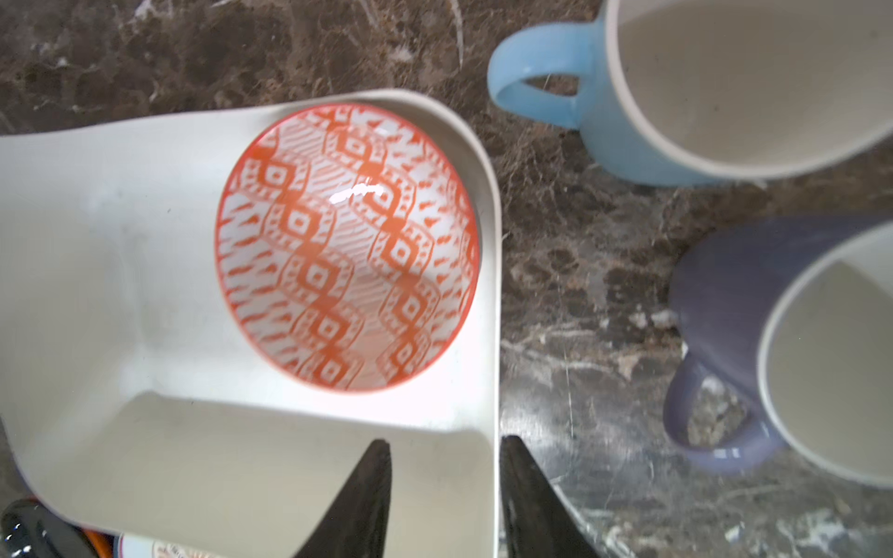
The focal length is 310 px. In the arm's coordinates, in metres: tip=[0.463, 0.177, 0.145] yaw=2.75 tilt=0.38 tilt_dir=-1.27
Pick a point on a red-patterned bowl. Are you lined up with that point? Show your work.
Red-patterned bowl: at (349, 249)
Spot straight below the gripper: (489, 321)
Gap right in the image: about -0.064 m
Gap up in the image: about 0.052 m
Image right, in the arm's axes = (cos(yaw), sin(yaw)) = (cos(2.75), sin(2.75)) = (-0.924, 0.382)
Image up, in the arm's axes = (-sin(yaw), cos(yaw)) = (-0.382, -0.924)
Move = gap right * image right + gap up * image up = -0.064 * (-0.924, 0.382) + 0.052 * (-0.382, -0.924) = (0.039, -0.072) m
Goal = tip + move = (0.463, 0.177) + (0.039, -0.072) = (0.502, 0.105) m
Length of the move = sqrt(0.039^2 + (-0.072)^2) = 0.082 m
Lined up (within 0.02 m)? 0.082 >= 0.02, so no
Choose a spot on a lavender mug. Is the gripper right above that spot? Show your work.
Lavender mug: at (783, 287)
Spot straight below the gripper: (489, 321)
Gap right in the image: about 0.107 m
Gap up in the image: about 0.044 m
Image right, in the arm's axes = (cos(yaw), sin(yaw)) = (cos(2.75), sin(2.75)) = (-0.924, 0.382)
Image up, in the arm's axes = (-sin(yaw), cos(yaw)) = (-0.382, -0.924)
Move = gap right * image right + gap up * image up = 0.107 * (-0.924, 0.382) + 0.044 * (-0.382, -0.924) = (-0.116, 0.000) m
Goal = tip + move = (0.463, 0.177) + (-0.116, 0.000) = (0.347, 0.177) m
Length of the move = sqrt((-0.116)^2 + 0.000^2) = 0.116 m
Lined up (within 0.02 m)? 0.116 >= 0.02, so no
